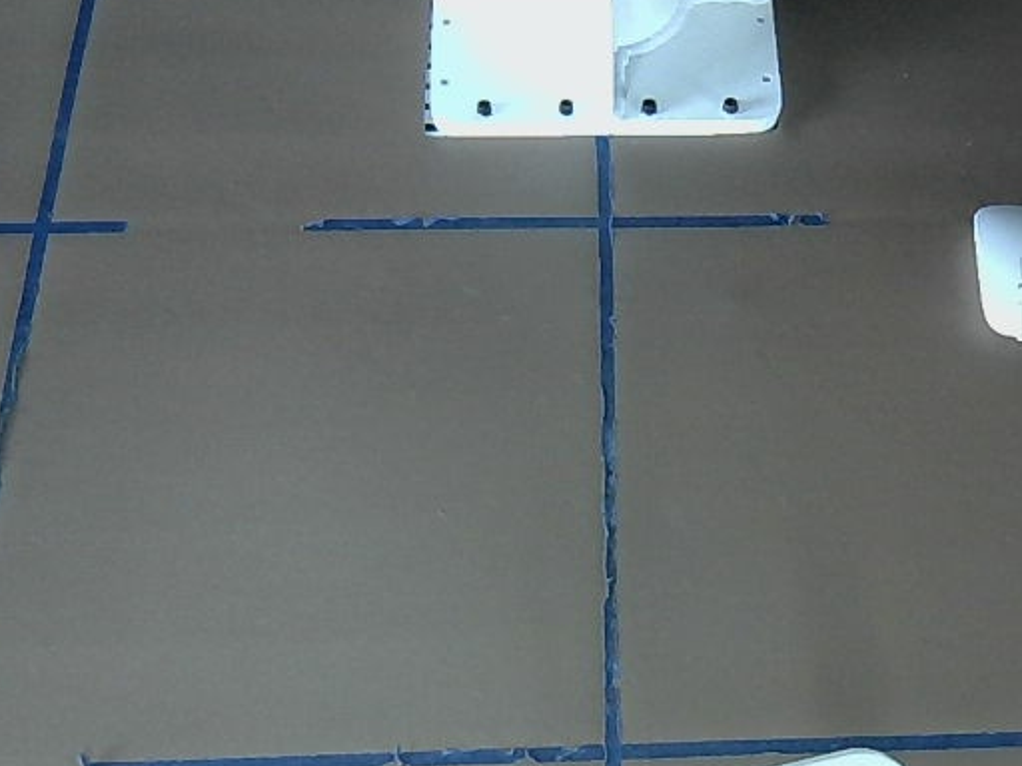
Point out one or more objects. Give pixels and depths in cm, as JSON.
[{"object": "white computer mouse", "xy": [1017, 248], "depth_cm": 97.5}]
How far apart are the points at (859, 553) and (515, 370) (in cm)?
26.6
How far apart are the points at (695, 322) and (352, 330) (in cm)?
23.8
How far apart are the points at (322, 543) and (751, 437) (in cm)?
29.0
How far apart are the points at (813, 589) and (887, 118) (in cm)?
40.4
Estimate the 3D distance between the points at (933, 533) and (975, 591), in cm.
4.9
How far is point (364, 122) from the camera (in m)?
1.02
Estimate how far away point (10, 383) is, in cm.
92.3
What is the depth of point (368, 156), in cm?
101.4
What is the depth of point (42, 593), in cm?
85.9
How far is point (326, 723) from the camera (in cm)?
83.8
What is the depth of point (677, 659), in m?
0.86
